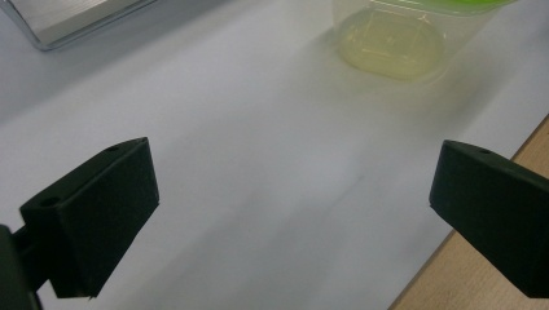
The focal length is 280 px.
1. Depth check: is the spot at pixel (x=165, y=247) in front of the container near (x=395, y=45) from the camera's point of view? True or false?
True.
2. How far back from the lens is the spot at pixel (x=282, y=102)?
17 cm.
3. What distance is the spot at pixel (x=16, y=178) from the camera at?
15 cm.
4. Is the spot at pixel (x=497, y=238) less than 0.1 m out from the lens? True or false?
True.
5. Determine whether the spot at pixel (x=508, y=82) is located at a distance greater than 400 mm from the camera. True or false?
False.
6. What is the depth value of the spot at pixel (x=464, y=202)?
8 cm.
